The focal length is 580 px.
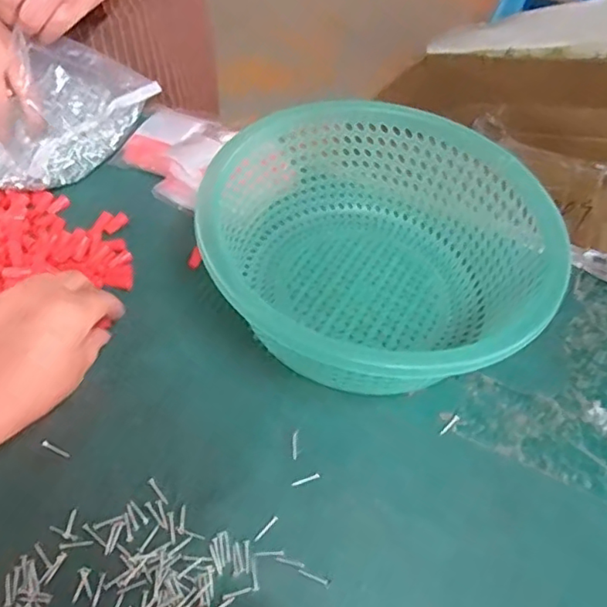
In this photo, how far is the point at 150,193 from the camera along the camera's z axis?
0.573m

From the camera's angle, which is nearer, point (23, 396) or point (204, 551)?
point (23, 396)

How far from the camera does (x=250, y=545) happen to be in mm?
381

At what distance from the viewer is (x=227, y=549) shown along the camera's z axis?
1.240 feet

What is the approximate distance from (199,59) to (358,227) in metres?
0.357

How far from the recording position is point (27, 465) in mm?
404

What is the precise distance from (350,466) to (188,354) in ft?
0.512

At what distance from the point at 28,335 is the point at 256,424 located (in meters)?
0.171

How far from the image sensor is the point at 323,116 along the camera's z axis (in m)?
0.518

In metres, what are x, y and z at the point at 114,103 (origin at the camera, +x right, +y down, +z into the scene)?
(-0.198, -0.209, 0.609)

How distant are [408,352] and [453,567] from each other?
166 mm

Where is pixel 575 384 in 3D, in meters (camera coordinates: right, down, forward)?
(0.226, 0.067, 0.483)

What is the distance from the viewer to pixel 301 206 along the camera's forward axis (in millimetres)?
564

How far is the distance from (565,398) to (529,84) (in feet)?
3.308

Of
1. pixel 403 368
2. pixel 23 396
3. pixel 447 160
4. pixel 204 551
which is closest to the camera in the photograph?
pixel 23 396

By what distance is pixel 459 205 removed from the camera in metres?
0.539

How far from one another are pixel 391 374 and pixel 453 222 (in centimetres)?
17.1

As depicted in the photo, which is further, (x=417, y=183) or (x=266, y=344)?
(x=417, y=183)

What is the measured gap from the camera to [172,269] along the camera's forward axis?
0.524 m

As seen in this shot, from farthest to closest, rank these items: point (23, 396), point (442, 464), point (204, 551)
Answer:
point (442, 464), point (204, 551), point (23, 396)

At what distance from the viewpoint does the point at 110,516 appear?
0.387 m

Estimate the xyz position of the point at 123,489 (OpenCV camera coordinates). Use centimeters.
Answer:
(-12.3, 12.7, 39.7)
